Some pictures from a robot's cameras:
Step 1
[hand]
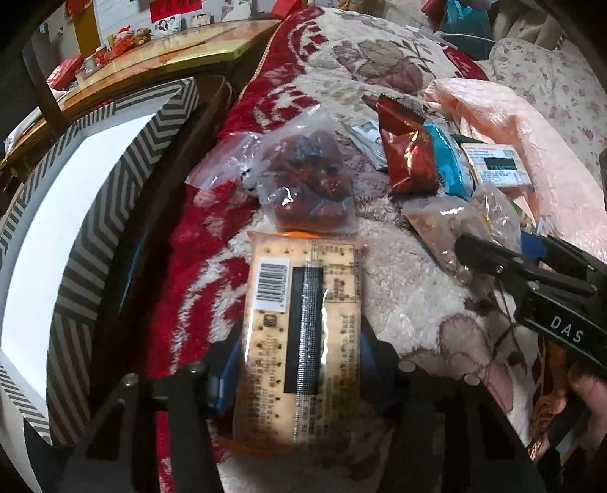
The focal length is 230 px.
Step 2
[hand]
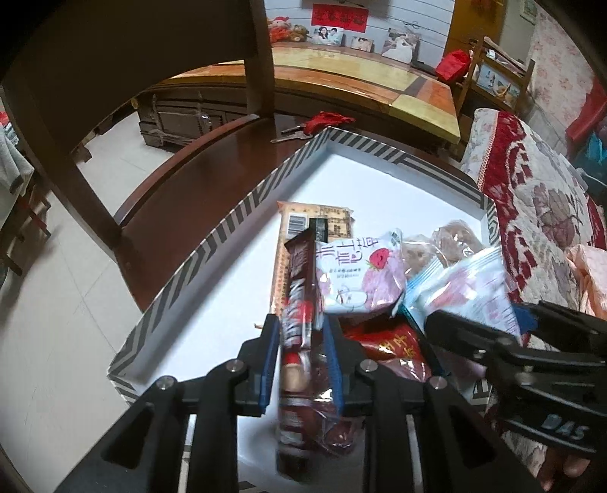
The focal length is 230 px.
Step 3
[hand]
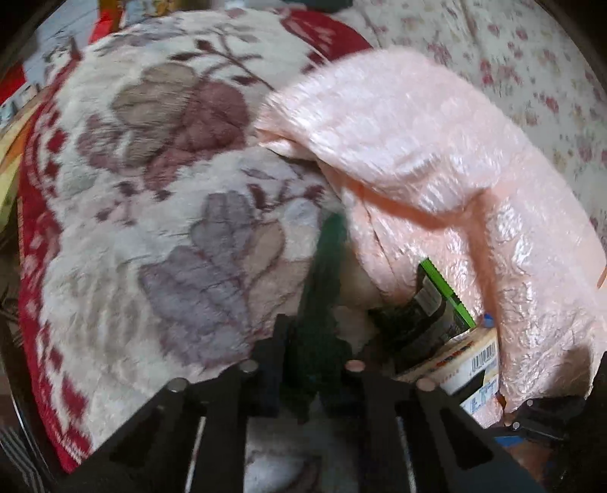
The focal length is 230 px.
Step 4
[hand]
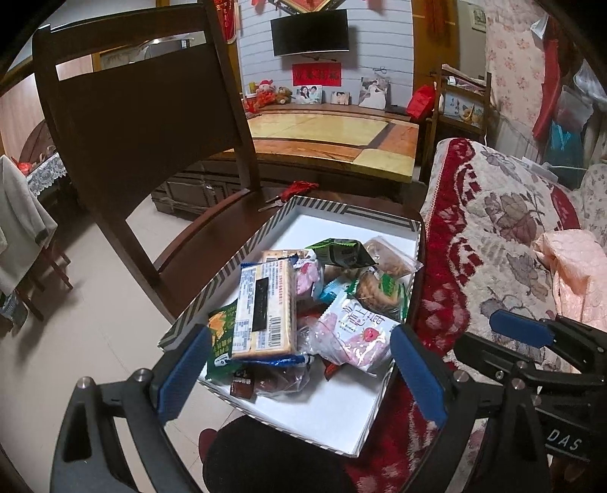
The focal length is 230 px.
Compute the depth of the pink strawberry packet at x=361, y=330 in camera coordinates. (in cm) 19.8 centimetres
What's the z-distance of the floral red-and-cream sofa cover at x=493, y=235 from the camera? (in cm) 36.4 centimetres
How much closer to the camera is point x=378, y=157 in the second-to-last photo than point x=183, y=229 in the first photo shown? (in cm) 3.2 centimetres
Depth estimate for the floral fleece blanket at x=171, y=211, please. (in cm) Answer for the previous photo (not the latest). 14.3 centimetres
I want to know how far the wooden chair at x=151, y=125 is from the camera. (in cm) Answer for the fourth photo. 26.8 centimetres
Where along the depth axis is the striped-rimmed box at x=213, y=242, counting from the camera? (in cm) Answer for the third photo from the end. 16.0 centimetres
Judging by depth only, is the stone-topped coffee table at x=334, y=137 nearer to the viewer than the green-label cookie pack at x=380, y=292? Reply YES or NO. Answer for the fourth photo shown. NO
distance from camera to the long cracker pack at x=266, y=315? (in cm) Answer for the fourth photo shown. 20.6 centimetres
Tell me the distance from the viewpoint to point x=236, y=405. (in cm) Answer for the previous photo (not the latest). 5.9 centimetres
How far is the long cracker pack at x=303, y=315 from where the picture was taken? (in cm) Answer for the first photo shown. 10.3 centimetres
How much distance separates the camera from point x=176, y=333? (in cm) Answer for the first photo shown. 12.2 centimetres
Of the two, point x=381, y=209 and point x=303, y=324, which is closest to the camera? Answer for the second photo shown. point x=303, y=324
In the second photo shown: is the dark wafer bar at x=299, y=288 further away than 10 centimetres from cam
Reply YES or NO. YES
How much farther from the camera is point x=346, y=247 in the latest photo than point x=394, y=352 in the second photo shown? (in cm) 11.4 centimetres
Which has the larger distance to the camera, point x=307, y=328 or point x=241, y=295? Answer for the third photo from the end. point x=241, y=295
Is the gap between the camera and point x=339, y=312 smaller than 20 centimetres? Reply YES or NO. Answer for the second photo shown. YES
